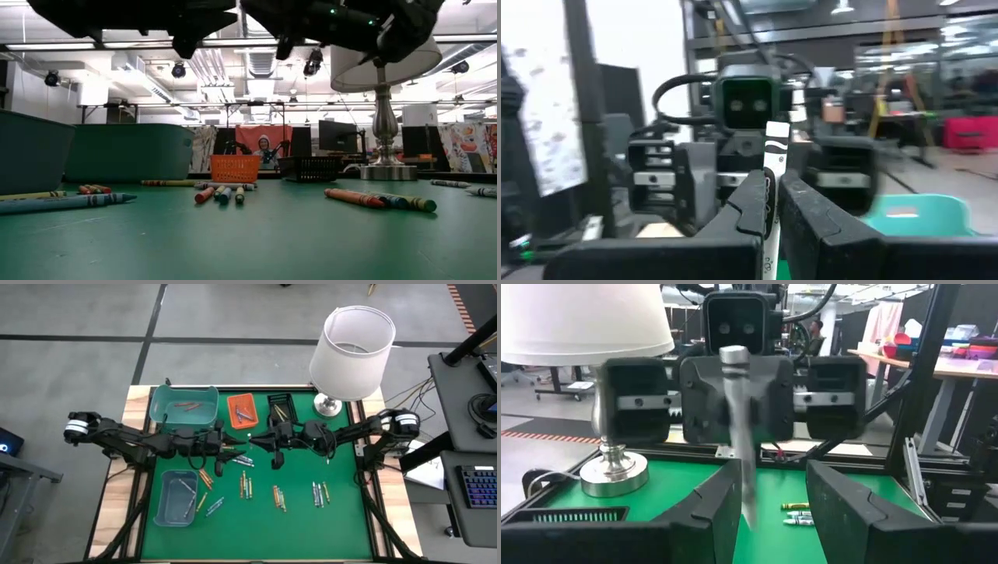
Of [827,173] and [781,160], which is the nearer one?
[781,160]

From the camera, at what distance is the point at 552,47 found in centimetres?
244.7

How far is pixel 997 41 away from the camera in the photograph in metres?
4.009

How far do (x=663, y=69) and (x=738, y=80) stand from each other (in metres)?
4.225

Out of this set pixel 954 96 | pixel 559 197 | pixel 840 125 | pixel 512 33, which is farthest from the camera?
pixel 954 96

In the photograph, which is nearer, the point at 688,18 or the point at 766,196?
the point at 766,196

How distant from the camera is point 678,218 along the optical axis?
0.190 m

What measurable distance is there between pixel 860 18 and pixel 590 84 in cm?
470.8

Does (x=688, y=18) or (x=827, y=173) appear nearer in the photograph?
(x=827, y=173)

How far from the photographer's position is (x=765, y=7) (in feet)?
14.274

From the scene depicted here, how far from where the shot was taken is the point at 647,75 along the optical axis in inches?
151.56

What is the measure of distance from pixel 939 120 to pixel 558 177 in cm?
516.5

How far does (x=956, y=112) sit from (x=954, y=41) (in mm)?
1117

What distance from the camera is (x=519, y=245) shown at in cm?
57.5

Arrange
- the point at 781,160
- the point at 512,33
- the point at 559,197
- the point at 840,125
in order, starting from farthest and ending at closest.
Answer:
the point at 840,125 > the point at 559,197 > the point at 512,33 > the point at 781,160

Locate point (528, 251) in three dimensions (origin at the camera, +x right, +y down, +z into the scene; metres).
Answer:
(-0.483, 0.244, 0.590)

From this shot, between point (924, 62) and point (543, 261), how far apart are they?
16.782ft

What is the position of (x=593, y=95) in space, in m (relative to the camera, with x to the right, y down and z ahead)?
(-0.304, -0.088, 0.522)

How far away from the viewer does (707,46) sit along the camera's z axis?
4609 mm

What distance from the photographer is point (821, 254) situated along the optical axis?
0.200ft

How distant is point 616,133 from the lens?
242.2cm

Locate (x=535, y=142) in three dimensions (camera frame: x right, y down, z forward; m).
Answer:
(-1.841, 0.025, 2.311)

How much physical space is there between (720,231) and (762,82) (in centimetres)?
14.7
